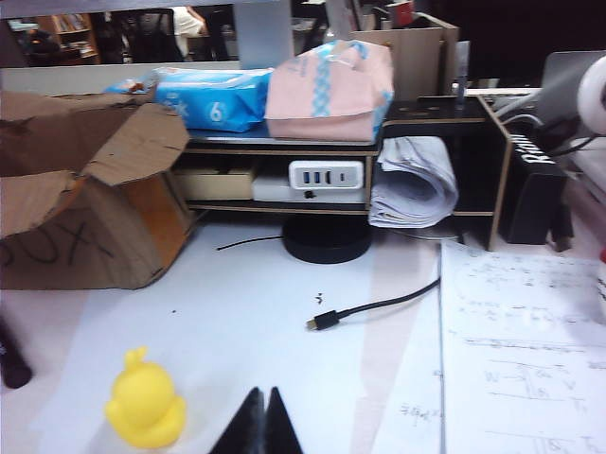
point (318,317) camera depth (centimeters) ... 35.8
camera depth of point (418,405) (centimeters) ... 28.9
closer: point (559,118) or point (501,178) ... point (501,178)
estimated depth of point (267,168) (centimeters) ... 50.7
estimated 3D distance, point (501,178) to point (418,405) (centimeters) ... 23.7
sensor-to-point (397,324) distance (centimeters) ... 36.0
